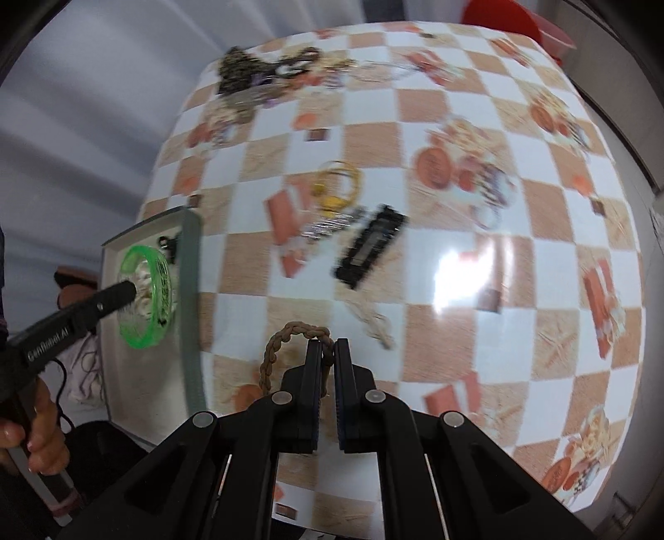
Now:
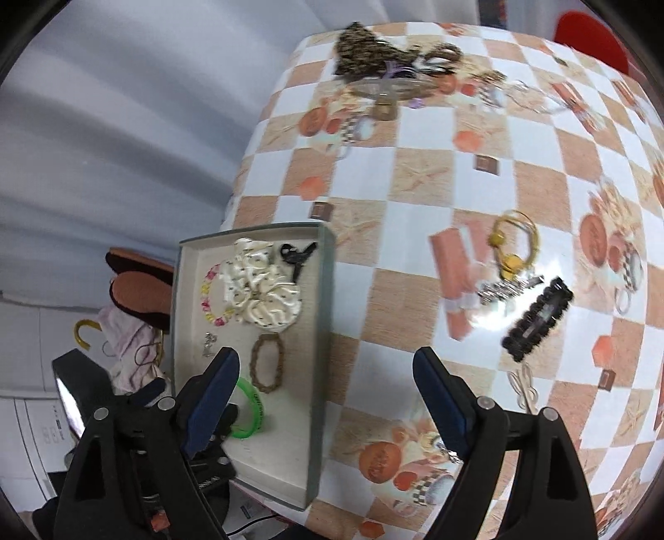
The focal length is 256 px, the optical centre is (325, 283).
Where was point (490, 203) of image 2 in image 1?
[317, 163]
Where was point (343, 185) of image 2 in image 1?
[210, 179]
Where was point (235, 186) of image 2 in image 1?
[144, 196]
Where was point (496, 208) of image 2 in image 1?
[321, 165]
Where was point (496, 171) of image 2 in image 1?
[325, 137]
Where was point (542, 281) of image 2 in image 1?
[365, 211]
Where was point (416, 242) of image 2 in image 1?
[254, 208]
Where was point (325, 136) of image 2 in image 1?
[203, 145]
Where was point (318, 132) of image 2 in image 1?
[199, 142]
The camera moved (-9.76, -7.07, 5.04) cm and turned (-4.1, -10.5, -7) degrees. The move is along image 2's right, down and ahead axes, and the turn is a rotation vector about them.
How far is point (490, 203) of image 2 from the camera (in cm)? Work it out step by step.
In image 1: (317, 163)
Lens distortion: too large to triangulate
Depth by eye ≈ 18.9 cm
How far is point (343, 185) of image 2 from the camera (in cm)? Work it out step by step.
In image 1: (210, 179)
Lens distortion: too large to triangulate
Depth by eye ≈ 25.2 cm
